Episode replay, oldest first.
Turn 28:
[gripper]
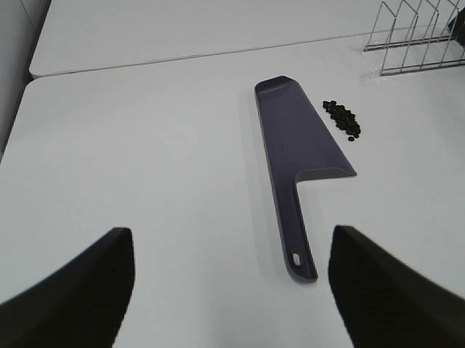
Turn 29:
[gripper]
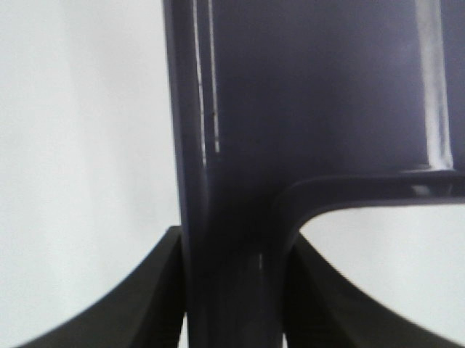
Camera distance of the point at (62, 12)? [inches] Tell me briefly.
Its depth is about 8.9 in.
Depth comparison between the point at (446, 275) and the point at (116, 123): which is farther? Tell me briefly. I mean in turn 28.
The point at (116, 123) is more distant.
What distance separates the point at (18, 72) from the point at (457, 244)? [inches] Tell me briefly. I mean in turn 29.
Close to 12.0 in.
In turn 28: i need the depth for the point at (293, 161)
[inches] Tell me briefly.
It's about 20.0 in away.
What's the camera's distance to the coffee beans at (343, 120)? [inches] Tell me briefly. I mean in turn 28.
It's roughly 22.2 in from the lens.
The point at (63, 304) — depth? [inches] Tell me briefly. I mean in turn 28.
About 2.9 in.
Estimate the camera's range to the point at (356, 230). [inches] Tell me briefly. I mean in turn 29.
It's about 9.4 in away.
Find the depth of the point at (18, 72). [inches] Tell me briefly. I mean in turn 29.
It's about 9.0 in away.
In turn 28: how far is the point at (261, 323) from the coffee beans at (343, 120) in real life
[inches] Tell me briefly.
It comes to 13.1 in.
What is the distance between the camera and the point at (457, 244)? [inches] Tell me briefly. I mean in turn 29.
Close to 9.5 in.
